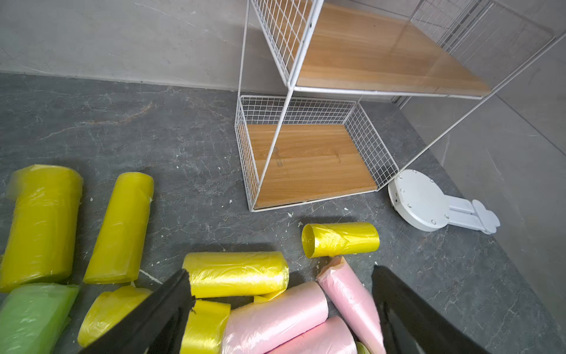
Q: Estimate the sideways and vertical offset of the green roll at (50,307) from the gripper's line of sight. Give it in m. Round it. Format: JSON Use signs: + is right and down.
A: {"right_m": -0.24, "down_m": 0.12}
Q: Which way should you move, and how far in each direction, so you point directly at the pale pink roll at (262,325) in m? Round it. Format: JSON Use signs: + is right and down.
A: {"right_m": -0.02, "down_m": 0.17}
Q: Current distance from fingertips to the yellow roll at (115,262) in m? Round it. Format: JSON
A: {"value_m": 0.25}
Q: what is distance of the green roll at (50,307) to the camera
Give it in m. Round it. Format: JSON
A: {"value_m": 0.20}
